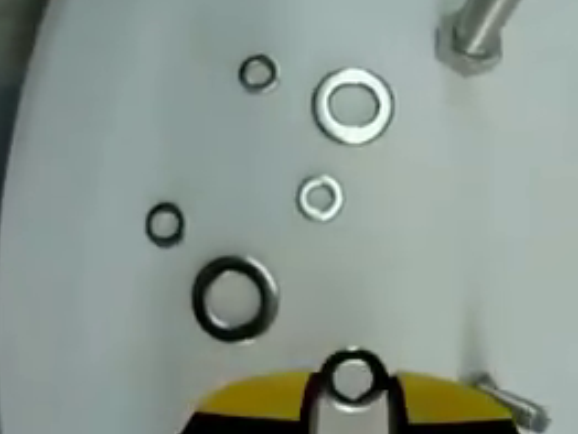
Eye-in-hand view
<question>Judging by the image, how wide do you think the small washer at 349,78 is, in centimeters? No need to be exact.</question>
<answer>4cm.</answer>
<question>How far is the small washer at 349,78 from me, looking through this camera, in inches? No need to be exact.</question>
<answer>8in.</answer>
